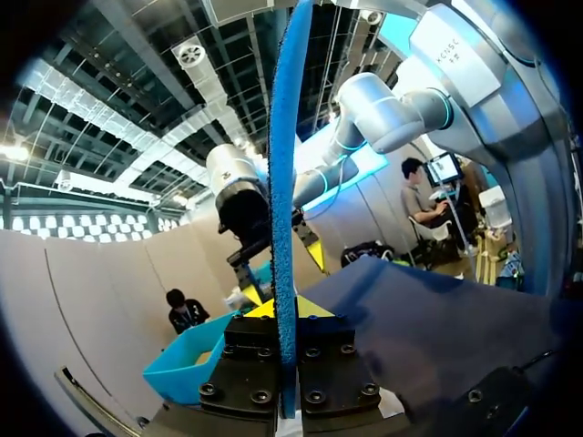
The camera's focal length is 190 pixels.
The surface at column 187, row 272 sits 2.27 meters from the camera.
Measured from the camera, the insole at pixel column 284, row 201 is 0.06 meters away.
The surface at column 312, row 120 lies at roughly 7.50 meters from the camera.
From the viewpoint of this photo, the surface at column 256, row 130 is 6.73 meters away.
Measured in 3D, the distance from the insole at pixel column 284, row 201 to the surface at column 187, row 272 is 2.69 meters.
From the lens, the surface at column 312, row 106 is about 6.79 meters away.
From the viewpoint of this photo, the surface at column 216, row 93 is 3.70 meters away.
